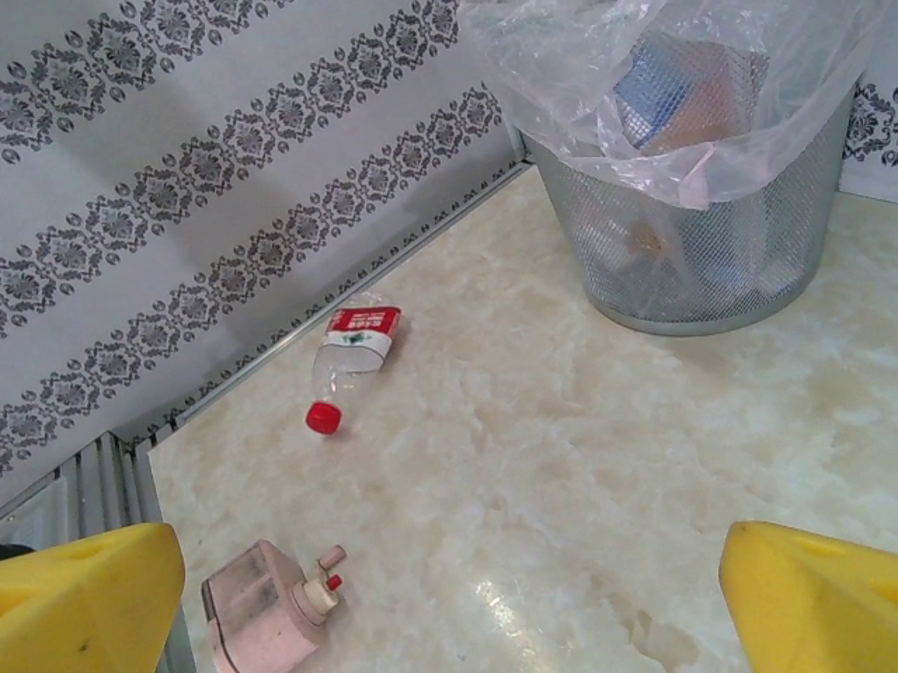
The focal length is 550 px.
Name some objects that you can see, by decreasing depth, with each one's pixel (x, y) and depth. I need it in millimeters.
- clear plastic bottle: [358, 338], 568 mm
- metal mesh trash can: [650, 265], 428 mm
- pink plastic bottle: [263, 613], 378 mm
- clear plastic bag: [688, 104], 304 mm

